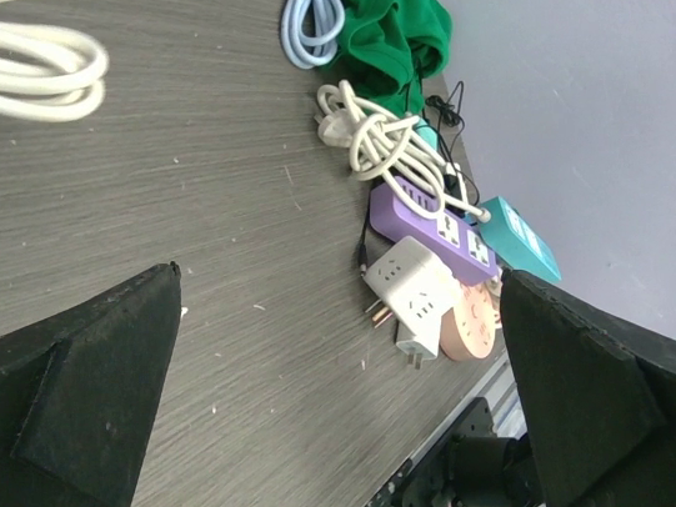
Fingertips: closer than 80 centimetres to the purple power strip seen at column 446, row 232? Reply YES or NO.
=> YES
